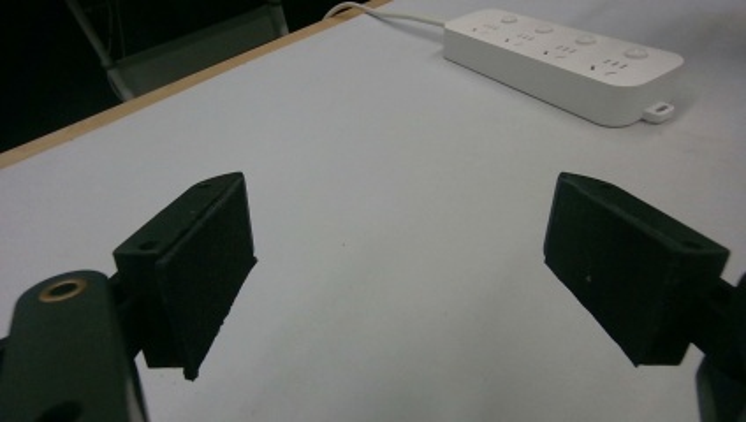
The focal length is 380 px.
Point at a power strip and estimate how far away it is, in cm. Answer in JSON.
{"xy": [604, 76], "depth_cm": 26.0}
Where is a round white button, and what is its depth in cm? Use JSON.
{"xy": [636, 53], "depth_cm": 27.6}
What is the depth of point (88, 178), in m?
0.319
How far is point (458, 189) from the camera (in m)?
0.242
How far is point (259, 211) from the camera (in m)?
0.255
